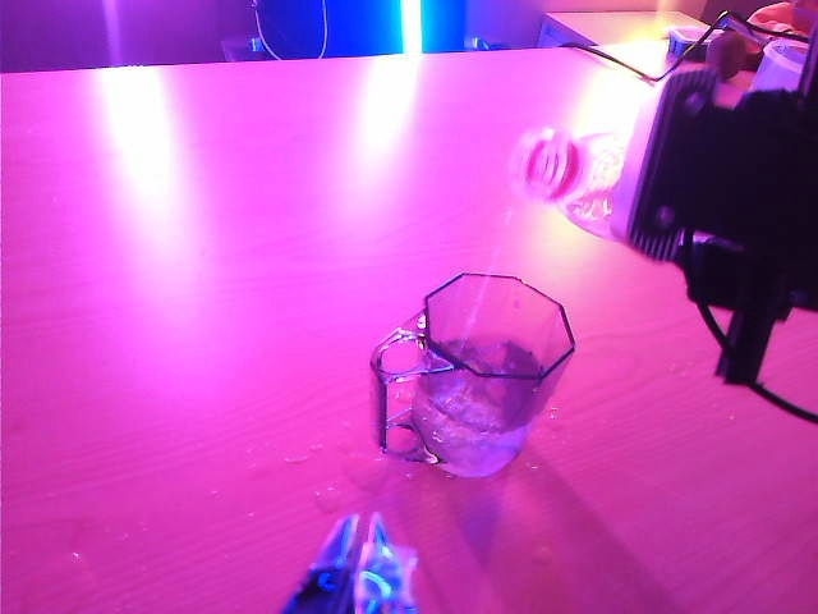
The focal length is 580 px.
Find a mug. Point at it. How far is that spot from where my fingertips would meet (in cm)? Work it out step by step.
Where the fingertips would meet: at (363, 541), depth ≈ 9.5 cm
Mug: at (481, 390), depth ≈ 28.4 cm
Forward = object depth - fingertip depth = 28.4 - 9.5 = 18.9 cm
Right of the fingertips ≈ 3.9 cm
Down from the fingertips ≈ 0.2 cm
Straight-line distance = sqrt(forward^2 + right^2 + down^2) = sqrt(18.9^2 + 3.9^2 + 0.2^2) = 19.3 cm
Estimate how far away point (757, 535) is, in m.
0.346
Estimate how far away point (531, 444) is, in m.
0.375
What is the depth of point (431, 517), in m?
0.329
